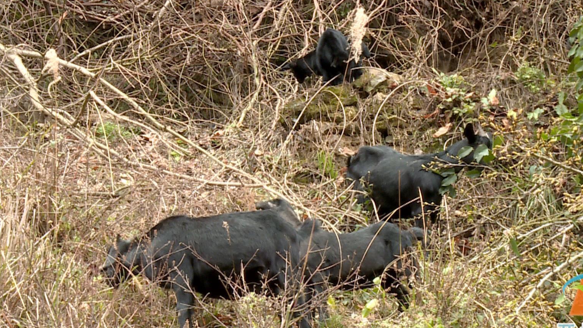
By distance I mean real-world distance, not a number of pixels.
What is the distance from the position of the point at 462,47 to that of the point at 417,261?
453 inches

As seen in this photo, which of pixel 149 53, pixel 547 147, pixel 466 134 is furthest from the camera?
pixel 149 53

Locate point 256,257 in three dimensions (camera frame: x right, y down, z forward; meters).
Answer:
(-0.25, 0.65, 11.13)

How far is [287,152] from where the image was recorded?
16.8 metres

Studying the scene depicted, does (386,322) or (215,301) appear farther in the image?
(215,301)

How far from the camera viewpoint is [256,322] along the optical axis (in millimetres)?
9197

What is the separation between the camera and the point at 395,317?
11025 millimetres

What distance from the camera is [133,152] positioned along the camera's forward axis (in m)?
14.5

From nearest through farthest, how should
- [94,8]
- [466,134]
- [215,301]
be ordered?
[215,301] < [466,134] < [94,8]

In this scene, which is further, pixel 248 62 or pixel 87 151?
pixel 248 62

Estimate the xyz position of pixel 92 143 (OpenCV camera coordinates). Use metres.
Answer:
(-1.72, -0.18, 13.66)

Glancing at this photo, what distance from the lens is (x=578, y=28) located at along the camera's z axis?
1345 centimetres

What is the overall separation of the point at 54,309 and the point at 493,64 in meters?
13.2

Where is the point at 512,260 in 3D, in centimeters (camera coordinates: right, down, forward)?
(145, 64, 1042)

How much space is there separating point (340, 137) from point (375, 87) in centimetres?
117

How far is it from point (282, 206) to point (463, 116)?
523 centimetres

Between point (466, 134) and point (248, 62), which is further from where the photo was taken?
point (248, 62)

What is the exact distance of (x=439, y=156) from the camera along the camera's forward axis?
15114 millimetres

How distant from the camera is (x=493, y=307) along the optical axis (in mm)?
10263

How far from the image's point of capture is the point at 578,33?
13365 mm

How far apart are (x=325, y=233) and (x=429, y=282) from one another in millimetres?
1330

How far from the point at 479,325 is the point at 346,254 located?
185 centimetres

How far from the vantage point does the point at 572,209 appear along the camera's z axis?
8.71 m
